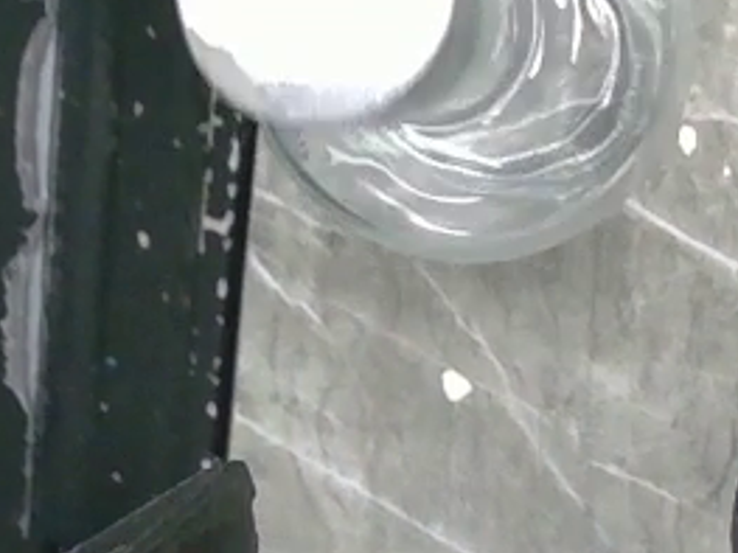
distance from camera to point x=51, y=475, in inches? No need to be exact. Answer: Looks like 17 in.
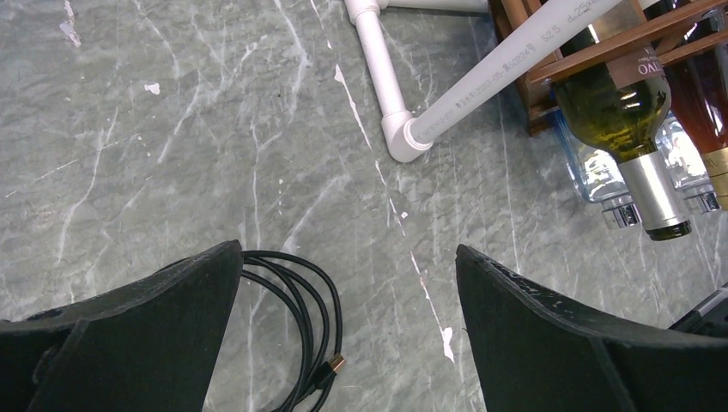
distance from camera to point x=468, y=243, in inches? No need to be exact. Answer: Looks like 16 in.
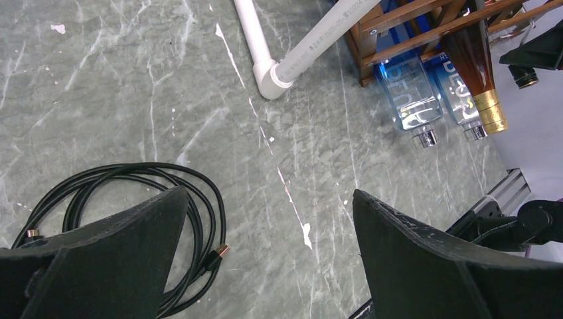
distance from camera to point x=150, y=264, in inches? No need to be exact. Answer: Looks like 4 in.
